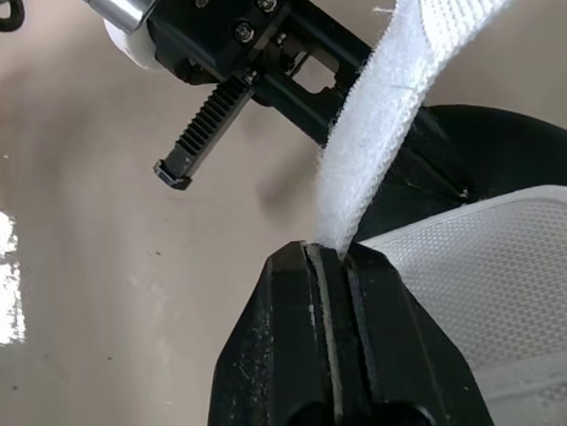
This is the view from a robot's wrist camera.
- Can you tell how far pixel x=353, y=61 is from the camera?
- Depth: 14.3 centimetres.
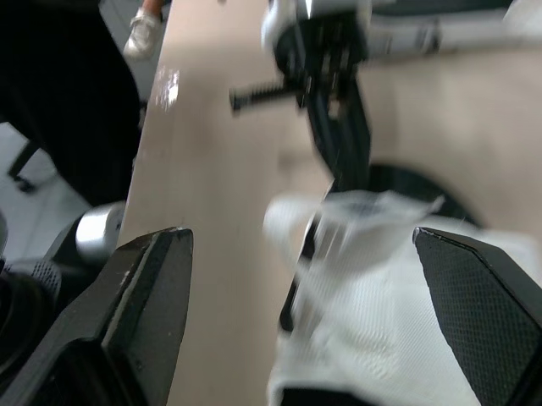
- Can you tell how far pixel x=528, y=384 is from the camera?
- Depth: 6.2 centimetres.
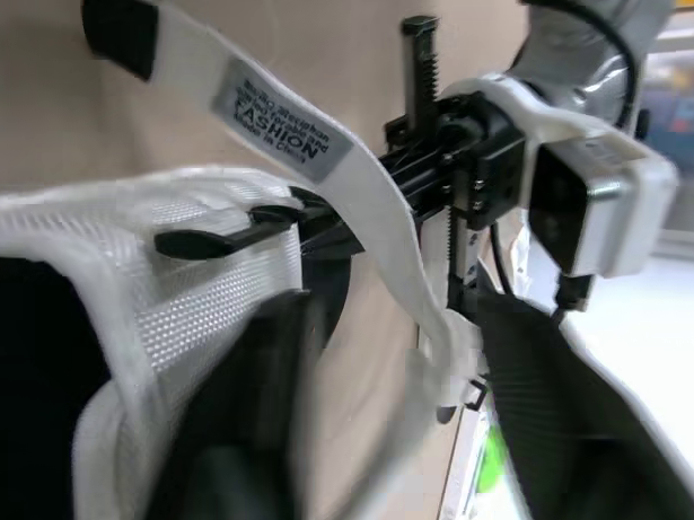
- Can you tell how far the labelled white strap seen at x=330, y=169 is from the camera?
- Depth: 10.6 centimetres.
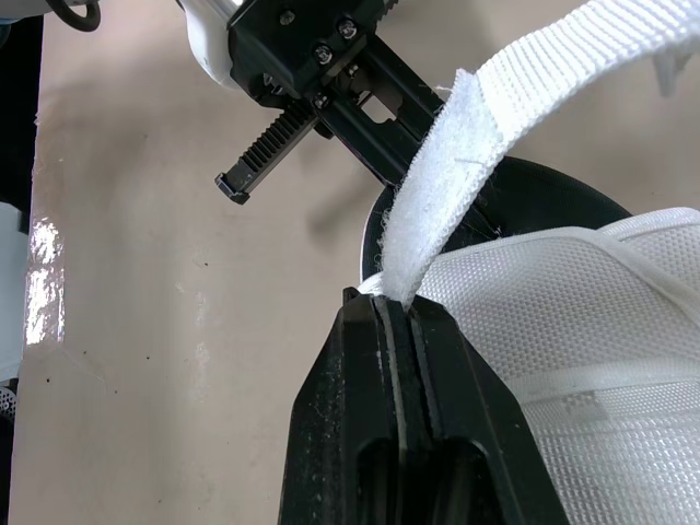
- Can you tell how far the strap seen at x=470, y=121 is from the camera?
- Depth: 7.0 centimetres.
